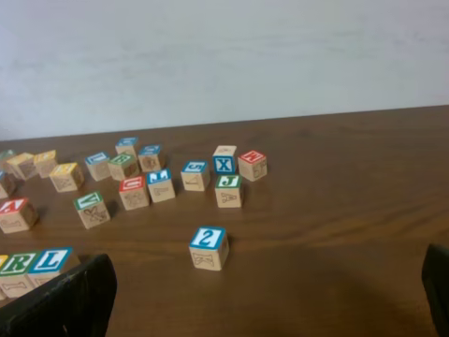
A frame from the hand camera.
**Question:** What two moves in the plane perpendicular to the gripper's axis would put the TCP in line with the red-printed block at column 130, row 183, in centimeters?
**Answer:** To line the gripper up with the red-printed block at column 130, row 183 in its own frame, it should move 17.2 centimeters to the left and 11.2 centimeters down.

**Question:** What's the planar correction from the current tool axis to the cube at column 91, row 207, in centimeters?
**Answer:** To line the gripper up with the cube at column 91, row 207 in its own frame, it should move 20.4 centimeters to the left and 12.1 centimeters down.

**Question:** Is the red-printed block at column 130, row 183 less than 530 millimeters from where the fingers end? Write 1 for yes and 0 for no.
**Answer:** 1

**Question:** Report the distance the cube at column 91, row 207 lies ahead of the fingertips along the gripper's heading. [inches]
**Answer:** Along the gripper's pointing direction, the cube at column 91, row 207 lies ahead of the fingertips by 9.2 inches.

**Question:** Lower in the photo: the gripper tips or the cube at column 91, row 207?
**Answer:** In the photo, the gripper tips appear lower than the cube at column 91, row 207.

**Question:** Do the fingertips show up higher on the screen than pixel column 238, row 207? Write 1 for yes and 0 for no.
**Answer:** 0.

